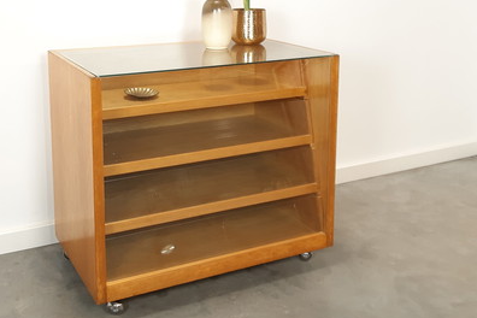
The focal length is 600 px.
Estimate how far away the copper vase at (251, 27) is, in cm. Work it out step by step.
Endpoints: (249, 8), (249, 46)
True span ≈ 15.8 cm
Apparent span = 46 − 8 = 38 px
Depth = focal length × true span ÷ apparent span = 600 × 15.8 ÷ 38 = 249.5 cm
